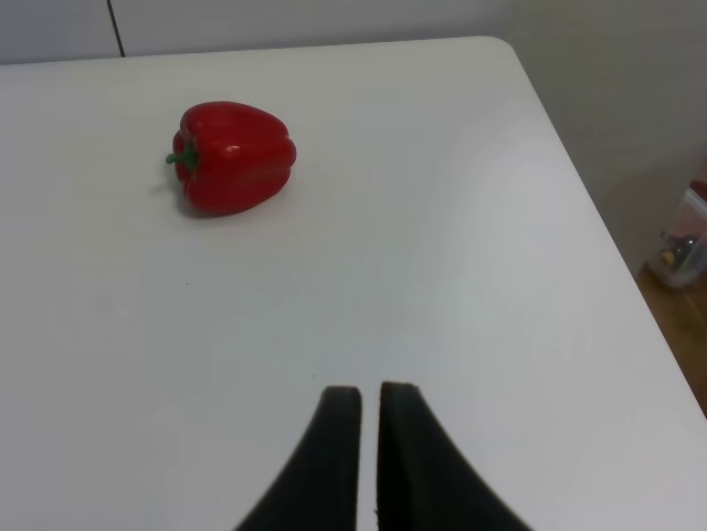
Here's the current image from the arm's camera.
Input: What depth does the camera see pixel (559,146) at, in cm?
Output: 58.9
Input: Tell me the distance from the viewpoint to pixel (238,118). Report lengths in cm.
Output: 49.7
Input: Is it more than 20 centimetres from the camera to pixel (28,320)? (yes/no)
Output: yes
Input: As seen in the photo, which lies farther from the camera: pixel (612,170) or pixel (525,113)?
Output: pixel (612,170)
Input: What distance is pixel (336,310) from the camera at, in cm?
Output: 47.1
